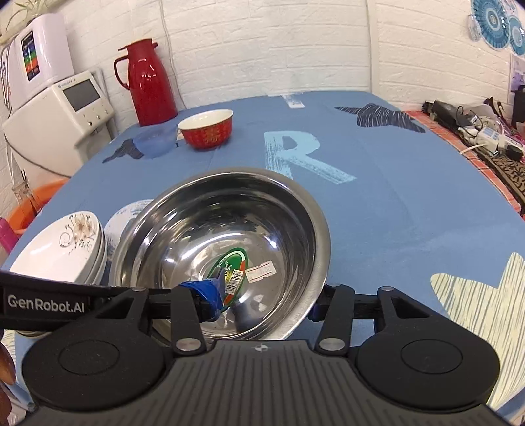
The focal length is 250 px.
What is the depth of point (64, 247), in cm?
24.1
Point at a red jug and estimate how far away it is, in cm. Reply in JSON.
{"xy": [148, 82], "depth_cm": 62.4}
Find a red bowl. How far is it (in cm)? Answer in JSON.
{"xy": [208, 129], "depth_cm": 39.3}
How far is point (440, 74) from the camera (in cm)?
65.1
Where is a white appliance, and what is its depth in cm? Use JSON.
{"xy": [59, 129], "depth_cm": 55.5}
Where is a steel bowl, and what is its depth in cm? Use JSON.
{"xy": [254, 210], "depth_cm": 17.0}
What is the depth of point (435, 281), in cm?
17.0
